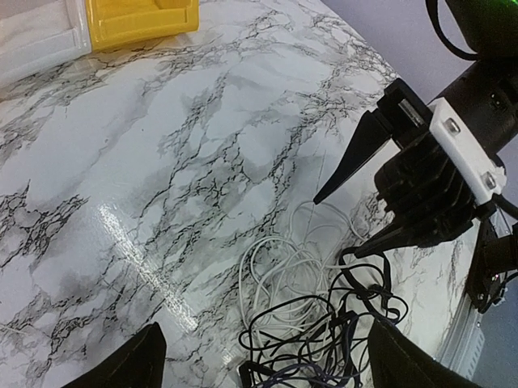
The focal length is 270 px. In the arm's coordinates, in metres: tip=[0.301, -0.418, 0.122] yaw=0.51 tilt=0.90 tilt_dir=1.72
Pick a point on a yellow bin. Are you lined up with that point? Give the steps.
Yellow bin: pixel (117, 22)
Spot straight below the gripper: (208, 324)
Error right in the image ≈ -0.124 m
Error up in the image ≈ 0.252 m
Image right, in the arm's axes = (cos(yaw), sin(yaw)) = (cos(0.51), sin(0.51)) = (0.873, 0.488)
Image up, in the arm's axes = (-sin(yaw), cos(yaw)) = (-0.488, 0.873)
Move = error right × image right + error up × image up = -0.124 × (0.873, 0.488) + 0.252 × (-0.488, 0.873) = (-0.231, 0.159) m
New position = tip + move = (0.301, -0.418) + (-0.231, 0.159) = (0.070, -0.259) m
Length of the move = √((-0.231)² + 0.159²) = 0.280 m
Lined up (within 0.02 m)? 0.280 ≥ 0.02, so no
